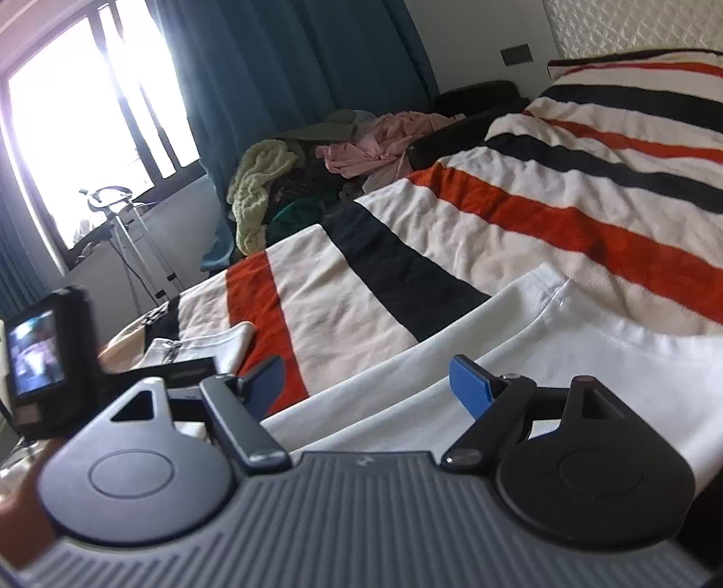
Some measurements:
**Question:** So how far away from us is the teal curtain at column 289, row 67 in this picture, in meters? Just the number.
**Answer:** 1.469

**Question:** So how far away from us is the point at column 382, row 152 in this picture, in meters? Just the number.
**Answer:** 1.263

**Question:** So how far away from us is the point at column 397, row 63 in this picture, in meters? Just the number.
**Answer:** 1.702

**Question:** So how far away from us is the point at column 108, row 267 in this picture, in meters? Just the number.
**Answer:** 1.416

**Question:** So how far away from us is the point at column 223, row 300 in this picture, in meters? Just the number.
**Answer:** 0.556

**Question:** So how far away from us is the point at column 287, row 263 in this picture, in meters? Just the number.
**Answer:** 0.581

